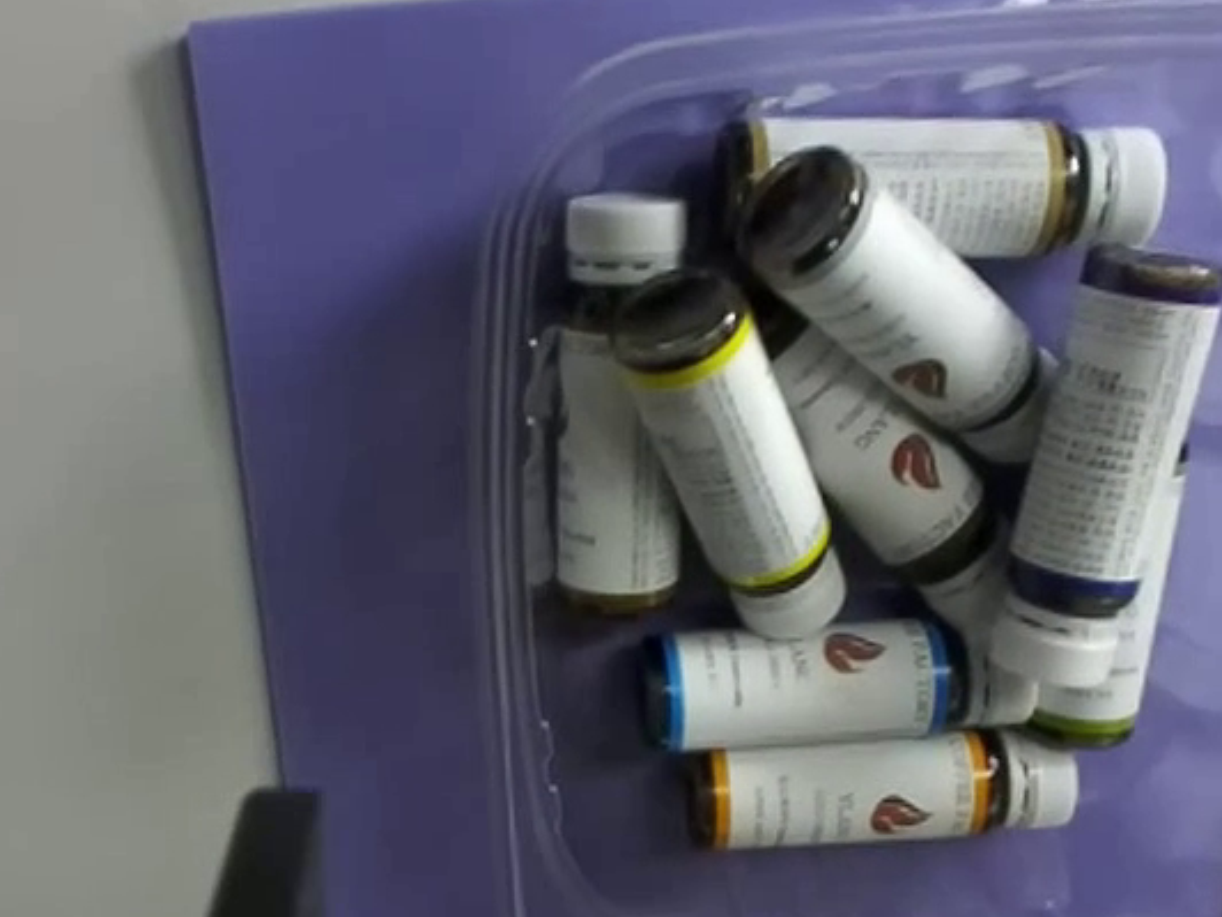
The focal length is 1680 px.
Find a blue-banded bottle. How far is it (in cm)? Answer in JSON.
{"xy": [805, 683], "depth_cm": 33.2}
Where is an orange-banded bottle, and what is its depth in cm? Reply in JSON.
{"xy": [857, 794], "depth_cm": 34.1}
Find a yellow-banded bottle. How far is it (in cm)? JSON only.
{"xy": [736, 458], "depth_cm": 29.6}
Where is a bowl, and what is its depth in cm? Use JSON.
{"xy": [506, 711], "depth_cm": 35.8}
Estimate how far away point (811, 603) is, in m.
0.325
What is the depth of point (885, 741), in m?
0.343
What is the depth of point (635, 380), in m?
0.288
